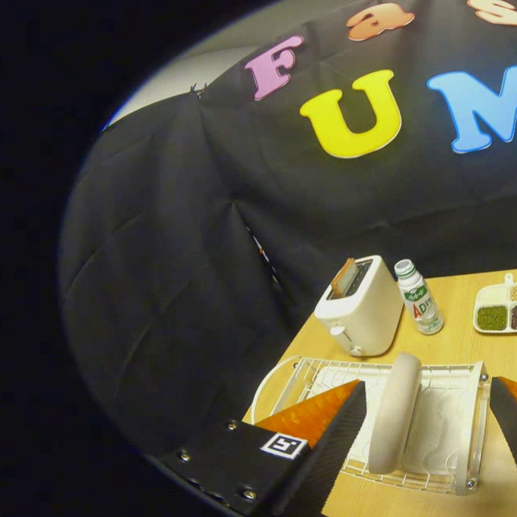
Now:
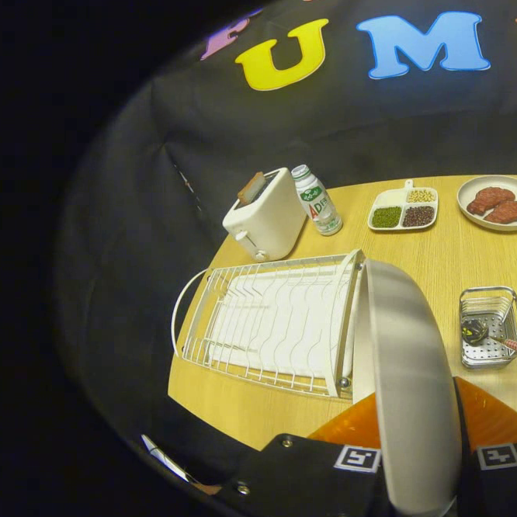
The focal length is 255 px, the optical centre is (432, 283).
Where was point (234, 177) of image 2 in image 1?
[316, 255]
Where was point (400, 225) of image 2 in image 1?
[508, 327]
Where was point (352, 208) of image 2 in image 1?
[451, 304]
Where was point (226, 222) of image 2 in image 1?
[319, 313]
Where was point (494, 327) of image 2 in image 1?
out of view
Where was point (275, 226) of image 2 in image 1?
[373, 321]
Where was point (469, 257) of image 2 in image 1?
out of view
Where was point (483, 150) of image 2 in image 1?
out of view
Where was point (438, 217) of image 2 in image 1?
out of view
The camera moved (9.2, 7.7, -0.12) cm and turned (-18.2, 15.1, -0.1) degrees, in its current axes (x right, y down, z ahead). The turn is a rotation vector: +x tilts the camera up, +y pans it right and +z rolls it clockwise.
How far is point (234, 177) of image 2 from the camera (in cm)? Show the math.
Same point in image 1: (316, 255)
Lens distortion: too large to triangulate
Depth by eye ≈ 65.9 cm
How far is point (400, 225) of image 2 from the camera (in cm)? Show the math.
Same point in image 1: (508, 327)
Lens distortion: too large to triangulate
Depth by eye ≈ 53.0 cm
